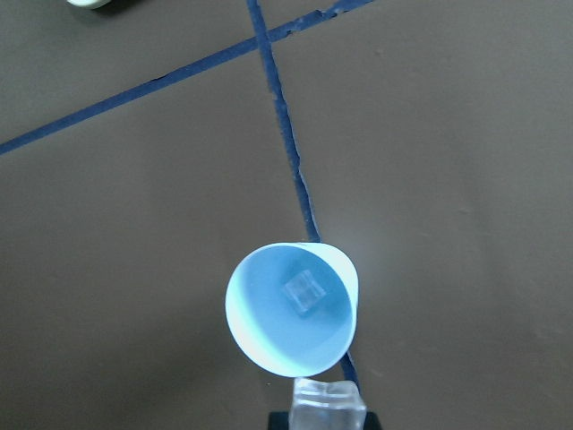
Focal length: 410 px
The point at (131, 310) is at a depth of 37 cm.
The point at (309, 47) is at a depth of 31 cm.
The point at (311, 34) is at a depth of 31 cm.
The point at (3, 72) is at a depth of 40 cm.
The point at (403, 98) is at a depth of 29 cm.
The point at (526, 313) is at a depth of 27 cm.
